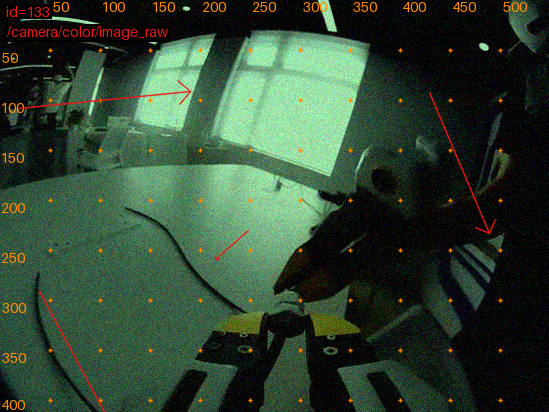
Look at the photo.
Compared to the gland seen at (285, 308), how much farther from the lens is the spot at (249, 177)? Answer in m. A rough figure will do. The spot at (249, 177) is 1.5 meters farther back.
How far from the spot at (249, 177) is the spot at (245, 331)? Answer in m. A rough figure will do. It's about 1.5 meters.
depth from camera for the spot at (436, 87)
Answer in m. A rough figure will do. That's 1.6 meters.
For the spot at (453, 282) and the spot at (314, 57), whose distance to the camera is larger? It would be the spot at (314, 57).
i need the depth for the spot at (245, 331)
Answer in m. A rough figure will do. I'd estimate 0.1 meters.
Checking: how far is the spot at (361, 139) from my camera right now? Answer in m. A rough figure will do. 2.1 meters, roughly.
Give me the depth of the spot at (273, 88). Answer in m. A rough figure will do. Maybe 2.6 meters.
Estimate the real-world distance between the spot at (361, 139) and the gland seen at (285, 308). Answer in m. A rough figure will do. It's about 2.4 meters.
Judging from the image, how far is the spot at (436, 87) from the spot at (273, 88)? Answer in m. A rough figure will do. Approximately 2.1 meters.
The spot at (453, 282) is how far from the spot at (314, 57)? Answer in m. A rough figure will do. 3.0 meters
